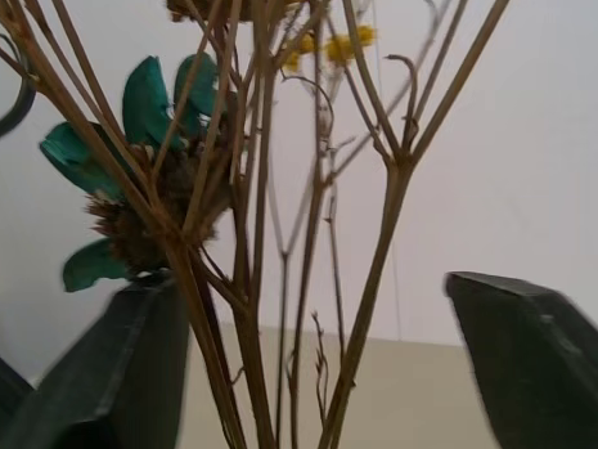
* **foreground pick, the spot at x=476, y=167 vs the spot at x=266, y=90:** The spot at x=266, y=90.
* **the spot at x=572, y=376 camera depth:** 2.7 inches.
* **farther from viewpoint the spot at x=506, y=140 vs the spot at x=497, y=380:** The spot at x=506, y=140.
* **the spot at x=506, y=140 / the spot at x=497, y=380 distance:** 20.0 inches.
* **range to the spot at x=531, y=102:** 20.8 inches.
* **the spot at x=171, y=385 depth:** 3.3 inches.
